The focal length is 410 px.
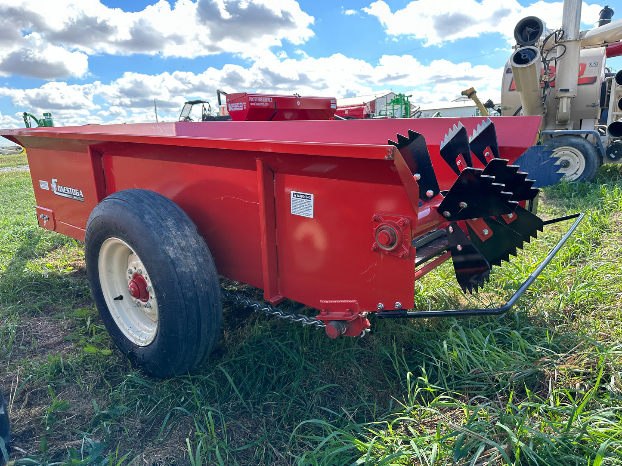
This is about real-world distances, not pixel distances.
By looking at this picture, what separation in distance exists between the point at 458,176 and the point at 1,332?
124 inches

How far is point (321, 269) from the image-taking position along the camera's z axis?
1.90 meters

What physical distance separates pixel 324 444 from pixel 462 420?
0.64m

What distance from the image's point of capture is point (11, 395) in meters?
2.24

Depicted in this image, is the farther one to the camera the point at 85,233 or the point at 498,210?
the point at 85,233

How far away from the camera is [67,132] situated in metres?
2.92

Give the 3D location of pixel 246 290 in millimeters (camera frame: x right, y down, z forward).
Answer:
(-513, 460, 3246)

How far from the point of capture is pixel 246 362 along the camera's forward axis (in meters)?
2.38

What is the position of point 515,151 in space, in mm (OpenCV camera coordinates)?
(1219, -488, 2432)

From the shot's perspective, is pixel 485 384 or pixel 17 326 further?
pixel 17 326

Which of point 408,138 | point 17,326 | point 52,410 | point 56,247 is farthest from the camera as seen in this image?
point 56,247

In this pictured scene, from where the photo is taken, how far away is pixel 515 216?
219 cm

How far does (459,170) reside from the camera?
194 centimetres

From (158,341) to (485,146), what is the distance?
2.00m

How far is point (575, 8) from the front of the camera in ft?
18.6

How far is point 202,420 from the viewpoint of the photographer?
204cm

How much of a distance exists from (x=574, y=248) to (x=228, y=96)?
4.18m

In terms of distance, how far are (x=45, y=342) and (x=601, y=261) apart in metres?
4.18

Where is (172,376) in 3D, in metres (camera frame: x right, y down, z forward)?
(-0.74, 0.77, 2.20)

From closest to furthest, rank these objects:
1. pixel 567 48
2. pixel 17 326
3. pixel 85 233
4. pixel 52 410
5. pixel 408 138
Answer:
pixel 408 138 < pixel 52 410 < pixel 85 233 < pixel 17 326 < pixel 567 48

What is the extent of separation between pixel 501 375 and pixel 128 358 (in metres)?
2.03

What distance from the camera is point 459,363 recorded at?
2.22 meters

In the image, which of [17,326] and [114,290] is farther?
[17,326]
